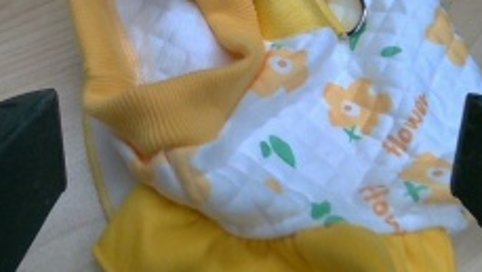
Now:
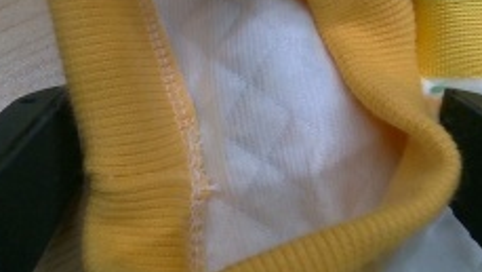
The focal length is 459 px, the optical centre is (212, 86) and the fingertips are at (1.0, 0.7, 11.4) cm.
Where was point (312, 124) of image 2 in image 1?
[199, 59]
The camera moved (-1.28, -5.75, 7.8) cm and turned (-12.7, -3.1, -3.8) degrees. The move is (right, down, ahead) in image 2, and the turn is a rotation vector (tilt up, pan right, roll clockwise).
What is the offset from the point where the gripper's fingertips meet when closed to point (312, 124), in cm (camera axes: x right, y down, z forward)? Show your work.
Match in image 1: (199, 59)
Lens distortion: small
With the camera's turn undone = (199, 59) rotated by (12.7, 3.1, 3.8) degrees = (229, -46)
Shift in y = -46 - 124 = -170 px
Pixels from centre = -46 - 86 = -132 px
Depth = (focal length · move down - pixels from centre · move ahead) / shift = (459 · (-5.75) - (-132) · 7.8) / (-170) = (-2639.25 - (-1029.6)) / (-170) = -1609.65 / (-170) = 9.5 cm
Right of the camera = (x - centre x) · depth / focal length = (312 - 212) · 9.5 / 459 = 2.1 cm
Down from the camera = (y - centre y) · depth / focal length = (124 - 86) · 9.5 / 459 = 0.8 cm
Offset = (right, down, depth) - fingertips = (2.1, 0.8, 9.5) - (1.0, 0.7, 11.4) = (1.1, 0.1, -1.9) cm
Between the fingers? yes
